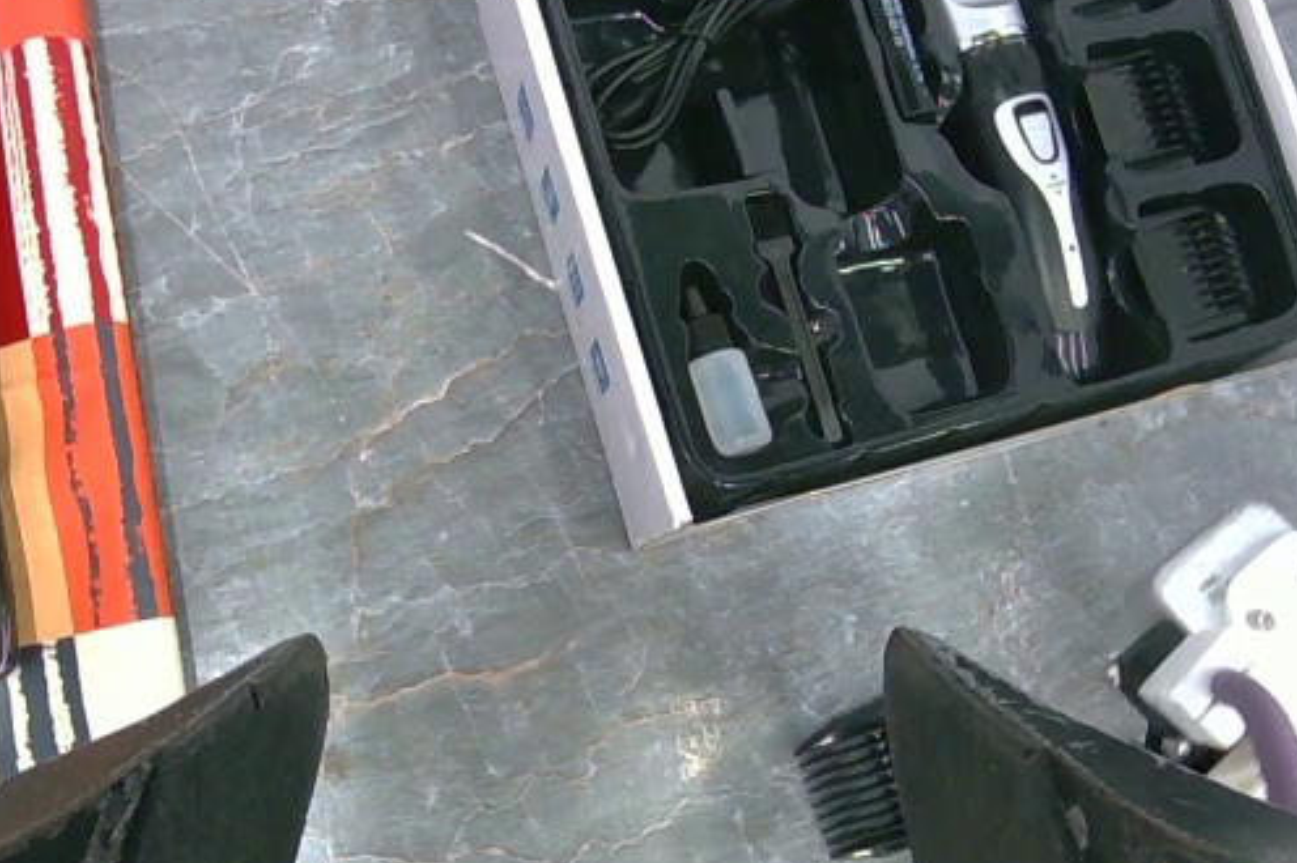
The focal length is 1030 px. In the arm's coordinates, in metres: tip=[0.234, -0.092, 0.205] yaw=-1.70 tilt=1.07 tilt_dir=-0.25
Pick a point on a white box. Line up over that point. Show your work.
White box: at (511, 16)
Where the gripper would land: (488, 686)
Gap right in the picture ≈ -0.001 m
Gap up in the picture ≈ 0.206 m
Picture right, in the arm's axes = (cos(yaw), sin(yaw)) = (cos(-1.70), sin(-1.70)) = (-0.129, -0.992)
Picture up, in the arm's axes = (-sin(yaw), cos(yaw)) = (0.992, -0.129)
Move = gap right × picture right + gap up × picture up = -0.001 × (-0.129, -0.992) + 0.206 × (0.992, -0.129) = (0.204, -0.026) m
Target = tip + move = (0.234, -0.092) + (0.204, -0.026) = (0.438, -0.118) m
Distance to move = √(0.204² + (-0.026)²) = 0.206 m
Lined up already (within 0.02 m)? 0.206 ≥ 0.02, so no
